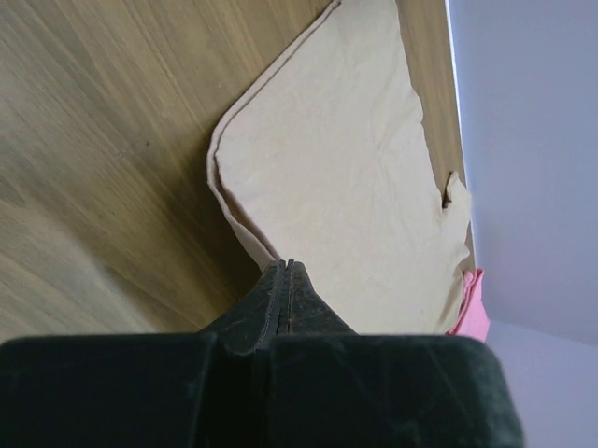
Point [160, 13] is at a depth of twenty-three centimetres.
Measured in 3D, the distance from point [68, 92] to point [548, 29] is sixty-two centimetres.
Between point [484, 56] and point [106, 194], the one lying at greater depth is point [484, 56].
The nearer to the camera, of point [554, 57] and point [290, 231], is point [290, 231].
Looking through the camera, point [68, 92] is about twenty centimetres away.
